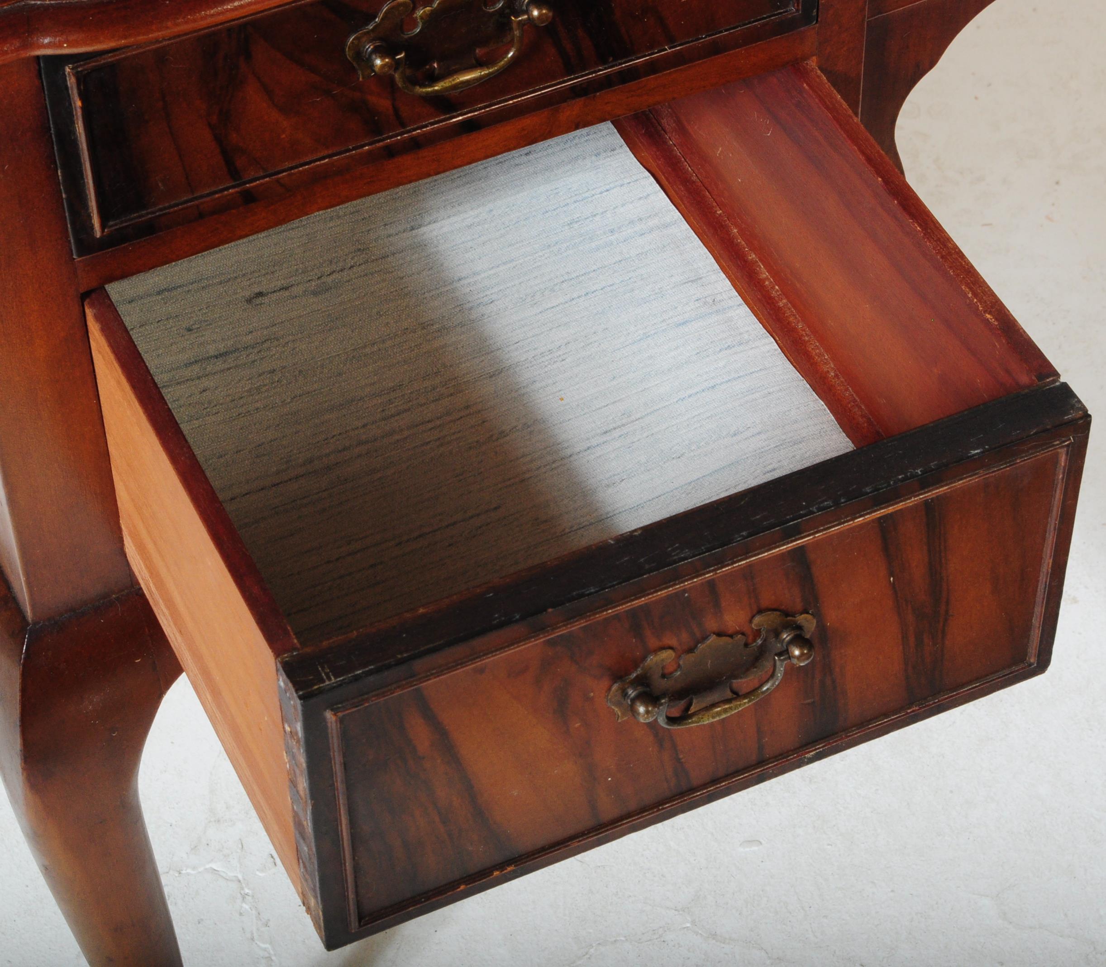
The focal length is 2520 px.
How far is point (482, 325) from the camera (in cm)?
98.2
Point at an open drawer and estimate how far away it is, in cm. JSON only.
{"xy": [583, 490], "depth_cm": 93.5}
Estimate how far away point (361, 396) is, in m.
0.96
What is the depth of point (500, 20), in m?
0.92
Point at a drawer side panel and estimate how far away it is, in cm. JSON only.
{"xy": [197, 576], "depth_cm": 87.7}
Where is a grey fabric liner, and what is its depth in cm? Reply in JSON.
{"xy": [464, 380], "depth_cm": 96.9}
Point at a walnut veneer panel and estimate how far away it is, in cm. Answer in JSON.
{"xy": [607, 770], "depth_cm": 90.4}
